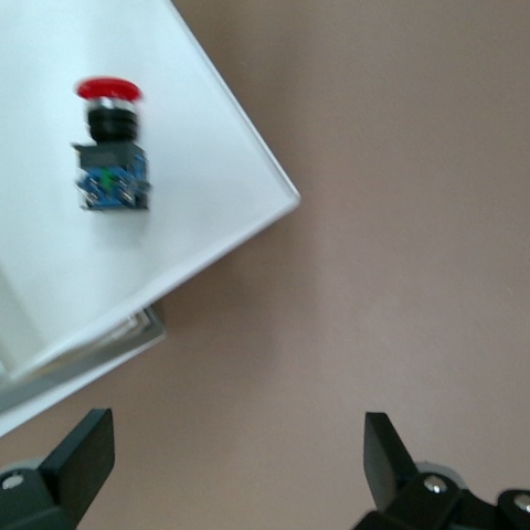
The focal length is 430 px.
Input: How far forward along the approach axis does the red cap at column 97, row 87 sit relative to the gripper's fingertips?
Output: 0.110 meters
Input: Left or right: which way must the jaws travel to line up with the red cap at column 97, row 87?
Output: Left
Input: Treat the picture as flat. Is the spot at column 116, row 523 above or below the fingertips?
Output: Below
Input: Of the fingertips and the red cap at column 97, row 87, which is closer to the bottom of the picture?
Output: The fingertips
